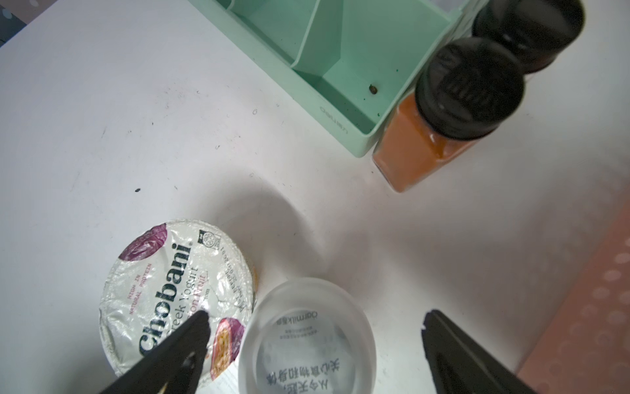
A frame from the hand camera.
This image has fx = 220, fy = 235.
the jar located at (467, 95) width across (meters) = 0.041
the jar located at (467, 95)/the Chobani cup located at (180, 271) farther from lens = Chobani cup
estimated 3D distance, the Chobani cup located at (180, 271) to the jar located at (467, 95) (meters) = 0.180
